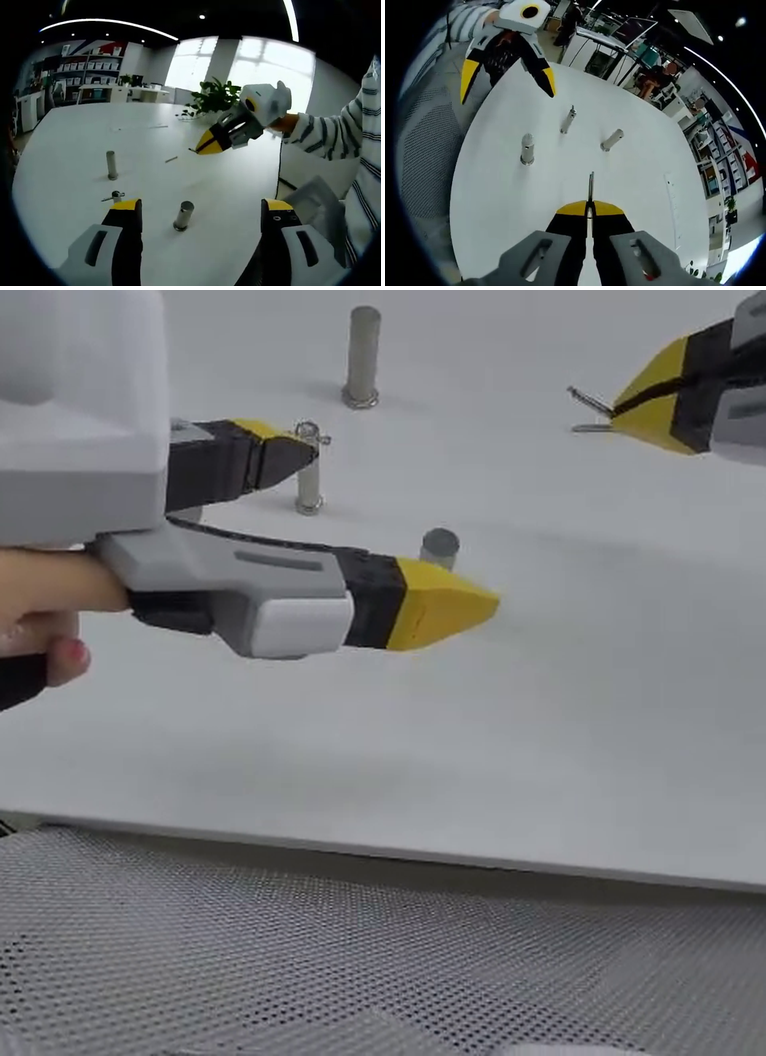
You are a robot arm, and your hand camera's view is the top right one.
Depth-wise, how much farther is the spot at pixel <622, 74> than the spot at pixel <562, 69>? Roughly is fine.
1345 millimetres
whether the spot at pixel <594, 78> is farther from the viewer than the spot at pixel <627, 118>
True or false?
True
depth from camera for the spot at pixel <607, 170>
Roughly is fine.
276 millimetres
The spot at pixel <551, 88> from the spot at pixel <592, 116>, distance? Roughly is fine.
193 millimetres
